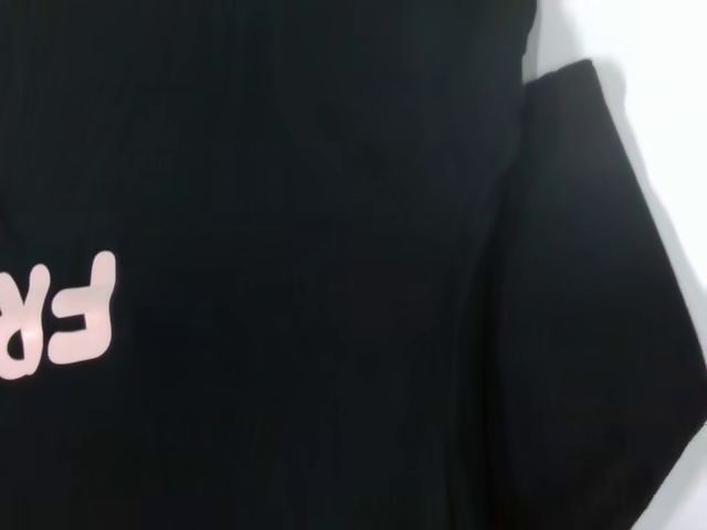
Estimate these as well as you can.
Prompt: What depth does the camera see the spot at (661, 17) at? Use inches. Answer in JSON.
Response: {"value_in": 9.3}

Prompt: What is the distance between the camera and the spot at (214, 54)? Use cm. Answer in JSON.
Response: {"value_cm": 30.9}

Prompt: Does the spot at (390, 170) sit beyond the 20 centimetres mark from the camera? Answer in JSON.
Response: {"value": true}

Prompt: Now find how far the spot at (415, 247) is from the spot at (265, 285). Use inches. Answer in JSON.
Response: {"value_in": 2.5}

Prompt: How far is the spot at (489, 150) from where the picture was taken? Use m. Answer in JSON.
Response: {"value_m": 0.244}

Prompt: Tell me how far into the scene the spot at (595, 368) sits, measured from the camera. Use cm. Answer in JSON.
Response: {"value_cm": 21.0}

